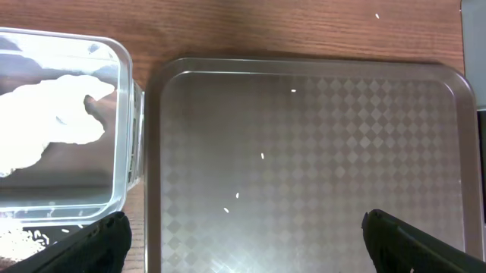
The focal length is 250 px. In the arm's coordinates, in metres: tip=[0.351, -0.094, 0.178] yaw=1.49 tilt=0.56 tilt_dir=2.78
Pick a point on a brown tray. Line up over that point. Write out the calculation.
Brown tray: pixel (329, 139)
Spot straight below the gripper: (215, 179)
Gap right in the image ≈ 0.138 m
Gap up in the image ≈ 0.047 m
Image right, in the arm's axes = (cos(yaw), sin(yaw)) = (cos(1.49), sin(1.49)) = (0.081, 0.997)
Image up, in the arm's axes = (-sin(yaw), cos(yaw)) = (-0.997, 0.081)
Move = gap right × image right + gap up × image up = 0.138 × (0.081, 0.997) + 0.047 × (-0.997, 0.081) = (-0.036, 0.141) m
Target = tip + move = (0.351, -0.094) + (-0.036, 0.141) = (0.315, 0.047) m
Length of the move = √((-0.036)² + 0.141²) = 0.146 m
Already lined up (within 0.02 m)? 0.146 ≥ 0.02, so no
